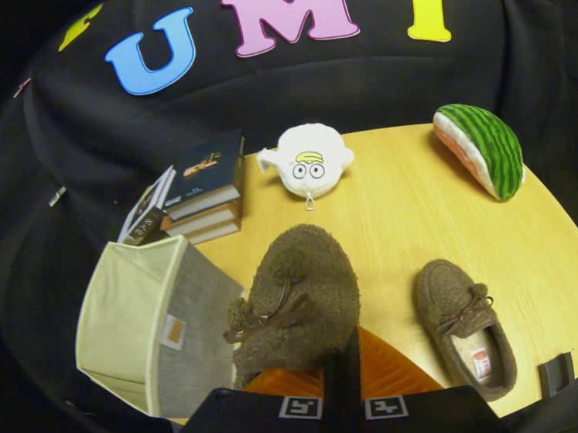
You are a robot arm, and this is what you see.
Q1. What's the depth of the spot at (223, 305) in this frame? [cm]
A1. The depth is 34.3 cm.

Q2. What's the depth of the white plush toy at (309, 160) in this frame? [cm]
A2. The depth is 47.9 cm.

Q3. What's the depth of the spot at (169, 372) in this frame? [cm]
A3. The depth is 19.6 cm.

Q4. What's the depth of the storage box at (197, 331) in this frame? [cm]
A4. The depth is 27.0 cm.

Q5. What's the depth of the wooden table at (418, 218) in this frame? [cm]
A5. The depth is 41.0 cm.

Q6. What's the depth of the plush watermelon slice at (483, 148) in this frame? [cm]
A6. The depth is 33.8 cm.

